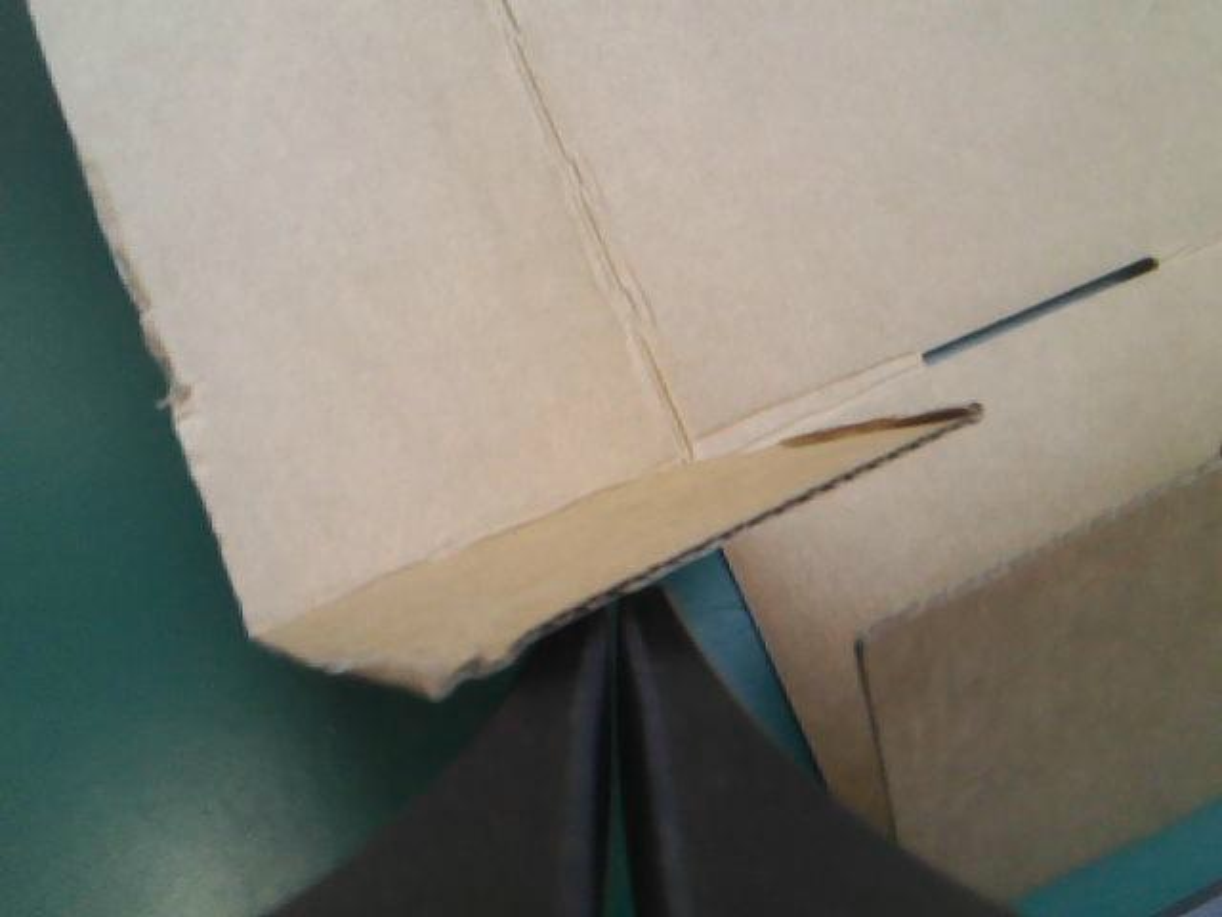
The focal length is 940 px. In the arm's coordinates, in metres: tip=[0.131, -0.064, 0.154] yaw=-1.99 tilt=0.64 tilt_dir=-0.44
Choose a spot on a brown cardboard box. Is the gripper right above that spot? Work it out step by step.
Brown cardboard box: pixel (499, 277)
Spot straight below the gripper: (606, 665)
Offset right in the image ≈ -0.023 m
Offset up in the image ≈ 0.086 m
Image right, in the arm's axes = (cos(yaw), sin(yaw)) = (cos(-1.99), sin(-1.99)) = (-0.407, -0.913)
Image up, in the arm's axes = (-sin(yaw), cos(yaw)) = (0.913, -0.407)
Move = offset right × image right + offset up × image up = -0.023 × (-0.407, -0.913) + 0.086 × (0.913, -0.407) = (0.088, -0.014) m
New position = tip + move = (0.131, -0.064) + (0.088, -0.014) = (0.219, -0.078) m
Distance to move = √(0.088² + (-0.014)²) = 0.089 m
Lined up (within 0.02 m)? 0.089 ≥ 0.02, so no
